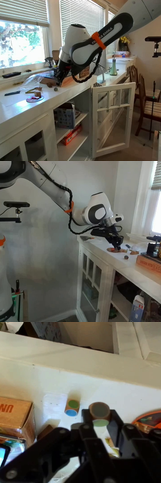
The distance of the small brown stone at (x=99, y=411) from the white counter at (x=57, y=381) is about 0.09 metres.
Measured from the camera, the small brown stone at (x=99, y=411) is 0.16 metres away.
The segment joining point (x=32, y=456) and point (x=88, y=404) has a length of 0.17 metres.
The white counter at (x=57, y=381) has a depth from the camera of 0.23 metres.
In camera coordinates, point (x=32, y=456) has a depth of 0.09 metres.
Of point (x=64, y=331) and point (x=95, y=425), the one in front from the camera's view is point (x=95, y=425).
